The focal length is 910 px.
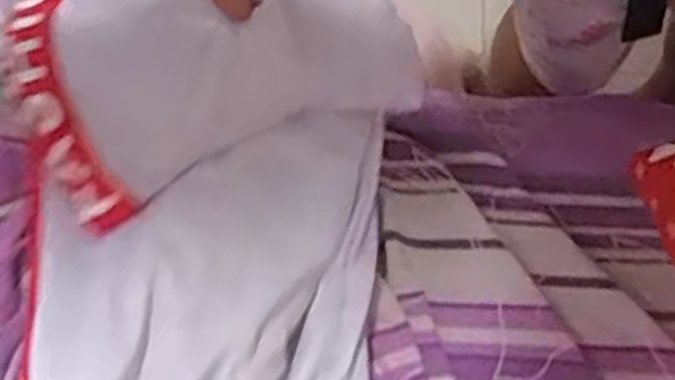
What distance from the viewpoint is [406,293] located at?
62.2cm

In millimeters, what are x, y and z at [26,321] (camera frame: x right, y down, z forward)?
(-197, 83, 586)

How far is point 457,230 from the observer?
0.636m

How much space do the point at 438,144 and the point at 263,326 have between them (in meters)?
0.197

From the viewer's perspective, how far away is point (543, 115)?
715 mm

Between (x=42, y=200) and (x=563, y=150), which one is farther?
(x=563, y=150)

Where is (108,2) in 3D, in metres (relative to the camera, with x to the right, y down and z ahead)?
(-0.143, -0.117, 0.575)

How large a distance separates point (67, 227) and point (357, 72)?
21.7 cm

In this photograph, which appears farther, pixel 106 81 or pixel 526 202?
pixel 526 202

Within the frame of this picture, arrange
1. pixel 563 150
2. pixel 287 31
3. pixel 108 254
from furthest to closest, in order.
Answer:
pixel 563 150 → pixel 108 254 → pixel 287 31

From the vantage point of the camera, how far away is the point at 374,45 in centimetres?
56.4

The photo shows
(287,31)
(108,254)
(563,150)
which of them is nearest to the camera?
(287,31)

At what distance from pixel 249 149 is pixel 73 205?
0.394 ft

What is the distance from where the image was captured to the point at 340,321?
0.572 meters

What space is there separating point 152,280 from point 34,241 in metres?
0.087

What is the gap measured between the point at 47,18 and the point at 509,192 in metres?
0.333

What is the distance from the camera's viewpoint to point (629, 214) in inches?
25.11

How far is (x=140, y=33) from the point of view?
56.3cm

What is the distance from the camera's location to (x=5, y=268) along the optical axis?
59.9cm

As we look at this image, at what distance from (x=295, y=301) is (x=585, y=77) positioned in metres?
0.311

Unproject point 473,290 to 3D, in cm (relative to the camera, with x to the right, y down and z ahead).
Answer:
(9.4, 7.0, 62.6)

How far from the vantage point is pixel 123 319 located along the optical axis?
0.577m
